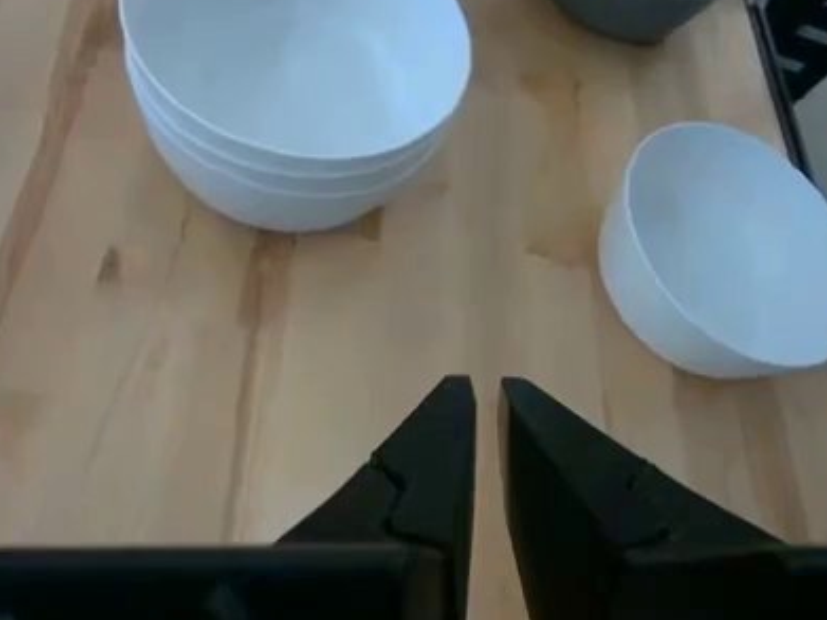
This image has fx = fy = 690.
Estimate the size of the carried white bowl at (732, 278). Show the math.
Real size ≈ 15.1 cm
Edges: (629, 165), (826, 362)
Size in the image = √((826 − 629)² + (362 − 165)²) = 279 px
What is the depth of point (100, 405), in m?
0.291
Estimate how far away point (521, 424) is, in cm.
8.5
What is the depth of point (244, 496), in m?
0.293
